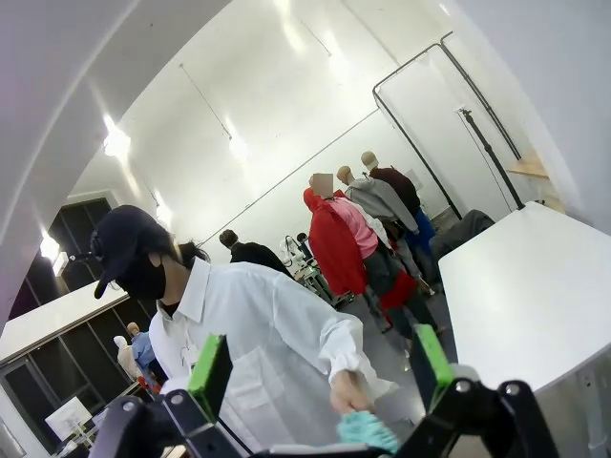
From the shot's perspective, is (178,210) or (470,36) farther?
(178,210)

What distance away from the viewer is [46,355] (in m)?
5.031

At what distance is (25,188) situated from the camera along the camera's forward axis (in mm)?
1766

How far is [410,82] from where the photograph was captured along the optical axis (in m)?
3.349

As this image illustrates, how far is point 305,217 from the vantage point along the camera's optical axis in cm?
595.2

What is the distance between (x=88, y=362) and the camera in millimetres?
5638

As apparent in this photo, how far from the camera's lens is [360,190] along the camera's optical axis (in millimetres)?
3257

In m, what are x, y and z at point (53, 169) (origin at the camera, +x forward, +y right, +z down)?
(1.856, -1.709, -0.475)

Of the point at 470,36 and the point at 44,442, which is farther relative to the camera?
the point at 44,442

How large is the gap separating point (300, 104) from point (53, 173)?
4.533 m

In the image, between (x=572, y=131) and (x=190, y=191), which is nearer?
(x=572, y=131)

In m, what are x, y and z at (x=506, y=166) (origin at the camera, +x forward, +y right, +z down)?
(3.199, 2.151, -0.781)

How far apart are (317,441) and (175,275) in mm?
553

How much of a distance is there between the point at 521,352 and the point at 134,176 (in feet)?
23.720

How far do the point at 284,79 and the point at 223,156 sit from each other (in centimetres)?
178.7

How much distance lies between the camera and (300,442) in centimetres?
75.2

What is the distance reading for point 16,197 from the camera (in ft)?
5.785
